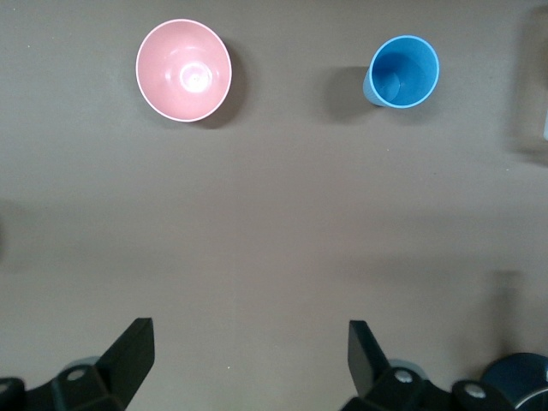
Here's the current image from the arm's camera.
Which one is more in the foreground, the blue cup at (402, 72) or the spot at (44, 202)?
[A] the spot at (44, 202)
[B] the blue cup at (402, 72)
[B]

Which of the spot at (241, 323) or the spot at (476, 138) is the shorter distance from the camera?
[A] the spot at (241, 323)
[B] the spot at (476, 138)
[B]

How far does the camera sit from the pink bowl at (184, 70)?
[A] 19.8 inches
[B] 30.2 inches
[A]

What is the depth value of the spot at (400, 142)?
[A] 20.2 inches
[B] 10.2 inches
[A]

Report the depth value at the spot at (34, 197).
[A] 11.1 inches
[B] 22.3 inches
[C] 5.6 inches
[B]

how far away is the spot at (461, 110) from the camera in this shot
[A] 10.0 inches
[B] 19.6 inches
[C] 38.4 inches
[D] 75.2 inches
[B]

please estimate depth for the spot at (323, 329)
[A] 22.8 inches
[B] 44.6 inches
[A]

